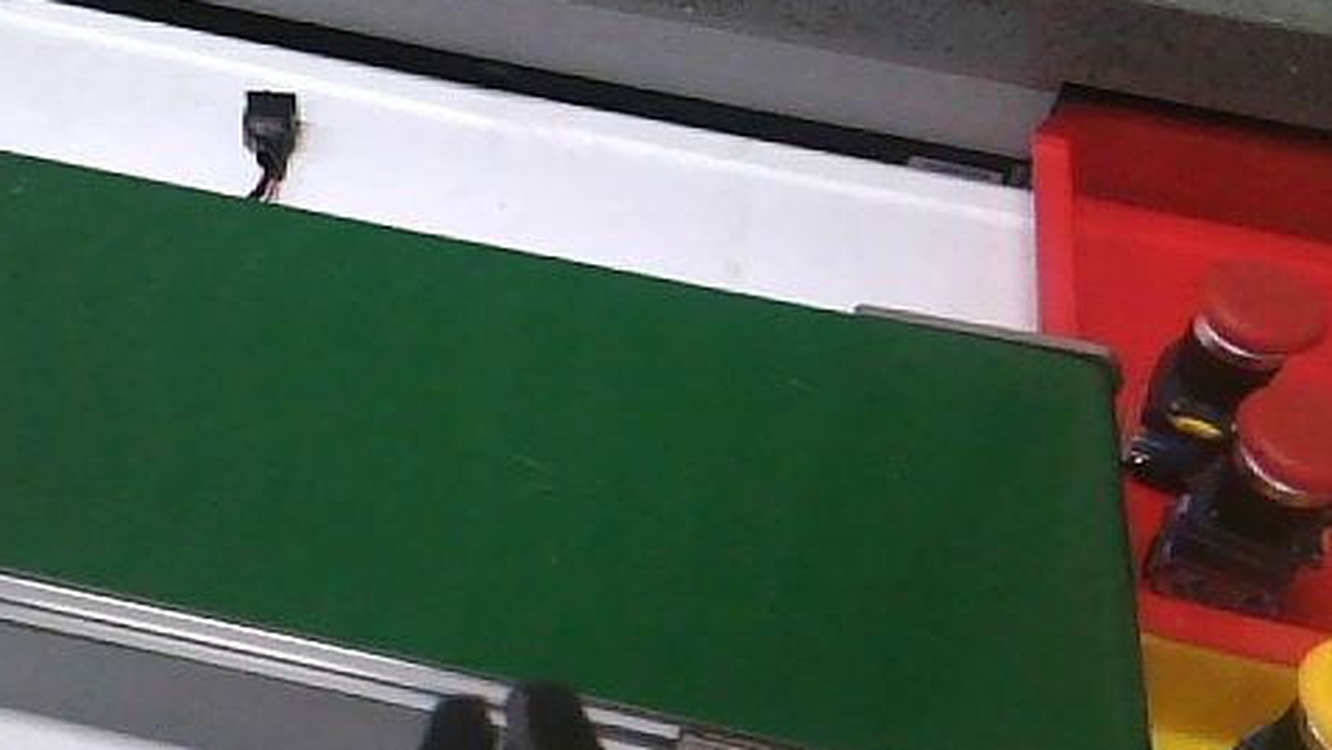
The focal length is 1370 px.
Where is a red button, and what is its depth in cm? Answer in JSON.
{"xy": [1260, 305], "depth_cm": 41.3}
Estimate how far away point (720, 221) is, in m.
0.54
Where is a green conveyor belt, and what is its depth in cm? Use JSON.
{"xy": [684, 500], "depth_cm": 36.3}
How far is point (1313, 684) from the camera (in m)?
0.33
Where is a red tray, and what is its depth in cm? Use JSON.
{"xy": [1149, 193], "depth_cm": 55.4}
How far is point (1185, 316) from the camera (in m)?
0.52
